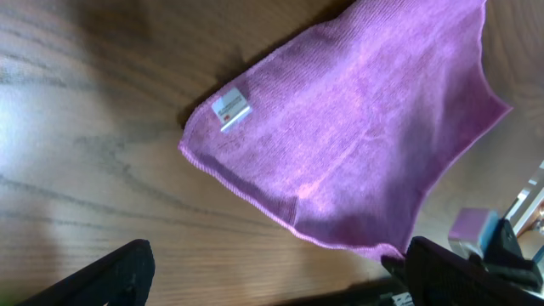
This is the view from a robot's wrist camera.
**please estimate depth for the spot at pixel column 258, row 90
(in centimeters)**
18.7

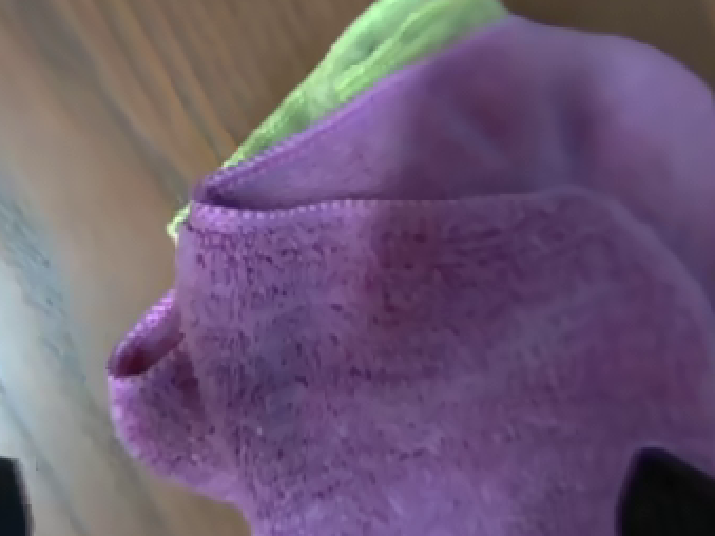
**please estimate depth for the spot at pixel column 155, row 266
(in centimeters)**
20.0

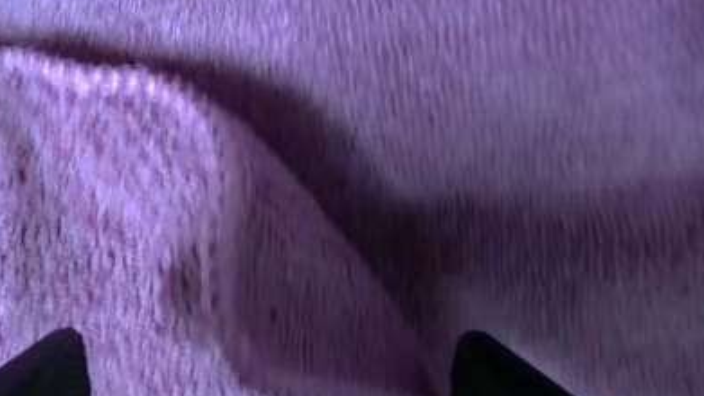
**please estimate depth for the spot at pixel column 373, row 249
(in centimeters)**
10.7

